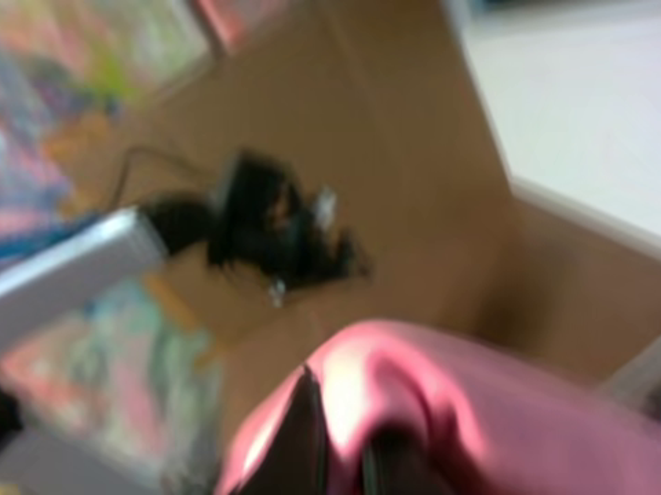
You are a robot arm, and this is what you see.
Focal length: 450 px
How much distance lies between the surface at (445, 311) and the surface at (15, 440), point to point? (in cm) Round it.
63 centimetres
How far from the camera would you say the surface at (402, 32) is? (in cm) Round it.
88 centimetres
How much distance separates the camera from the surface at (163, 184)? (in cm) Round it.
92 centimetres
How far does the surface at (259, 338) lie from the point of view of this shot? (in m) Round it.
1.04 metres
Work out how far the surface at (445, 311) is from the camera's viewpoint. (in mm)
798 millimetres
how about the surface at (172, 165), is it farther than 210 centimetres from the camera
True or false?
false
